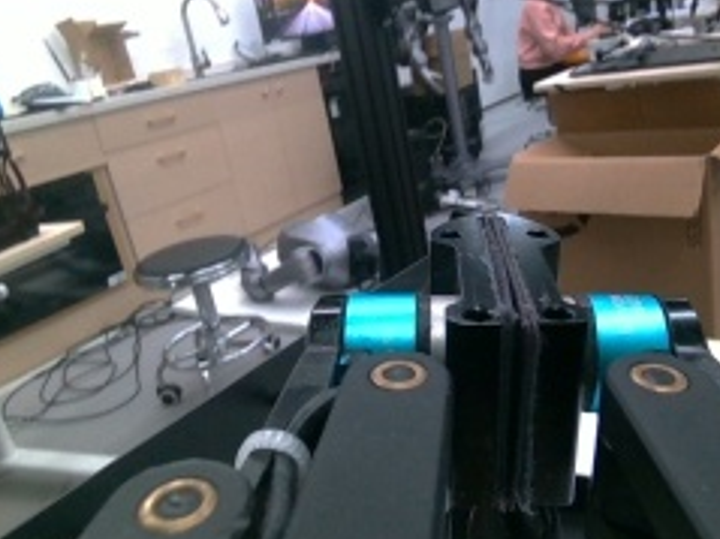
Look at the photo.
the point at column 582, row 257 vs the point at column 106, row 19, which is further away
Tell me briefly.
The point at column 106, row 19 is the more distant one.

the point at column 441, row 155 vs the point at column 607, row 179, which is further away
Tell me briefly.
The point at column 441, row 155 is the more distant one.

the point at column 492, row 88 vs the point at column 218, row 344, which is further away
Tell me briefly.
The point at column 492, row 88 is the more distant one.

